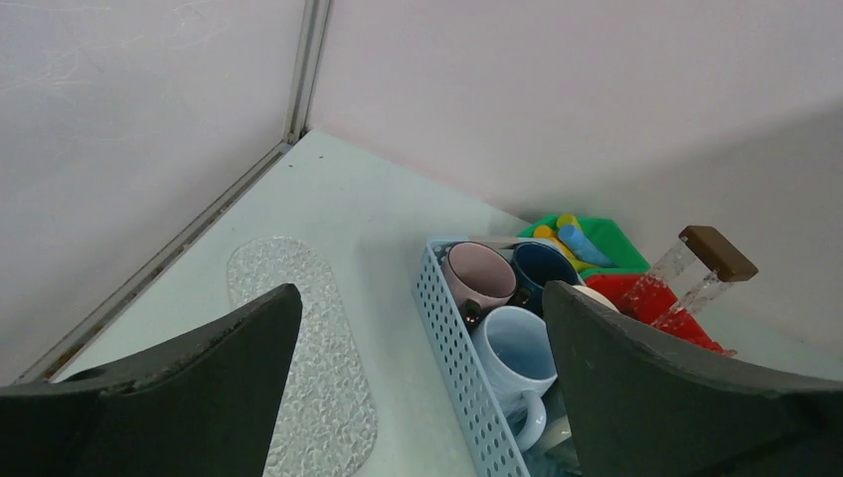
Question: Along the gripper's forward direction, how far do the fingertips have left to the pale blue mug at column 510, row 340? Answer in inches. Digits only.
Answer: 5.5

Question: Need to know: does aligning with the pale blue mug require a leftward move of the jaws? Write 1 for yes and 0 for no.
Answer: 0

